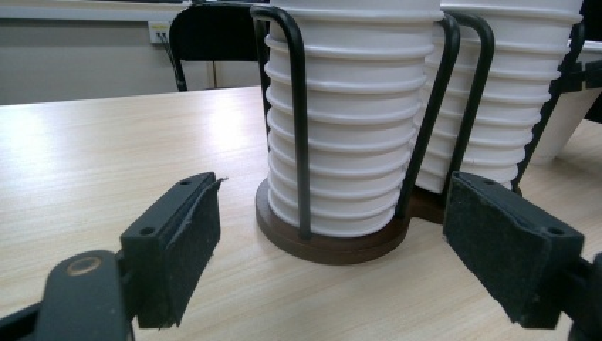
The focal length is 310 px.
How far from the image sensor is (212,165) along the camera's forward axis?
274 millimetres

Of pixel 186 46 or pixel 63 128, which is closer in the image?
pixel 63 128

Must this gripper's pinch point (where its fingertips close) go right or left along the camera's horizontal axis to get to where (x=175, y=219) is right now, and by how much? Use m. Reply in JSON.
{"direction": "left", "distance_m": 0.039}

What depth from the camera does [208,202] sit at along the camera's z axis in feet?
0.295

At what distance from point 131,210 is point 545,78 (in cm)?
27.3

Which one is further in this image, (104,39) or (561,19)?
(104,39)

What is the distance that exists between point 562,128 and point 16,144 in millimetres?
519

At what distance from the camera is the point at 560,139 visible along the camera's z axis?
0.972 feet

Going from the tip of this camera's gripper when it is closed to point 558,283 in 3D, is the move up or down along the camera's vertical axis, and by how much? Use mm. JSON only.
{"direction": "down", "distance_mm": 17}

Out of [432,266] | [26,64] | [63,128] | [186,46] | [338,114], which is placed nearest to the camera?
[338,114]

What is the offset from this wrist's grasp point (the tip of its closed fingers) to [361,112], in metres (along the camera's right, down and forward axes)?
(0.019, -0.035, 0.031)

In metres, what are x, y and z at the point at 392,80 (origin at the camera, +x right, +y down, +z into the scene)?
(0.041, -0.041, 0.140)

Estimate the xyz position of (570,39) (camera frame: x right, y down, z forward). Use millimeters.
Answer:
(171, -84, 195)

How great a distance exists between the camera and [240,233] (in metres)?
0.199

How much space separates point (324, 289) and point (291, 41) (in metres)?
0.124

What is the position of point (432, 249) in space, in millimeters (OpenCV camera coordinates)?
(83, 50, 194)

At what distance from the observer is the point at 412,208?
21.8 centimetres

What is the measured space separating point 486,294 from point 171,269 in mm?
168

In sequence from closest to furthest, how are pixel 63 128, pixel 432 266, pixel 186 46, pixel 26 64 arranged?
pixel 432 266
pixel 63 128
pixel 186 46
pixel 26 64

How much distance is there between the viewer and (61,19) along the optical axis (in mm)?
1185

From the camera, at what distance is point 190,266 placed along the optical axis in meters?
0.078

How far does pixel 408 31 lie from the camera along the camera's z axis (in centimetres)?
13.1

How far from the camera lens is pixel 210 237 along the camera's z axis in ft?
0.302

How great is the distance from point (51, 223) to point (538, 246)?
0.252 metres

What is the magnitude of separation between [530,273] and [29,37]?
64.79 inches

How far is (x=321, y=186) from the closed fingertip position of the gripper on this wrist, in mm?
54

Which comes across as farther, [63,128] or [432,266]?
[63,128]
